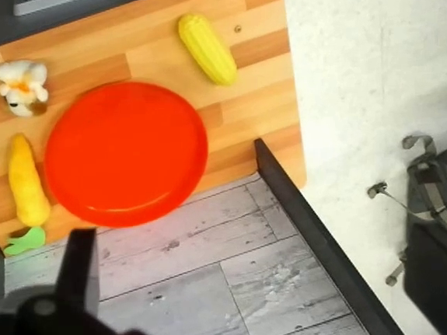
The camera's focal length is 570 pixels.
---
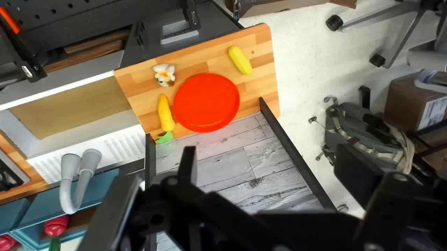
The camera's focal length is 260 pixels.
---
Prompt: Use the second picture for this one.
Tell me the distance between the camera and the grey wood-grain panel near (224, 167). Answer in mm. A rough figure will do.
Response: 617 millimetres

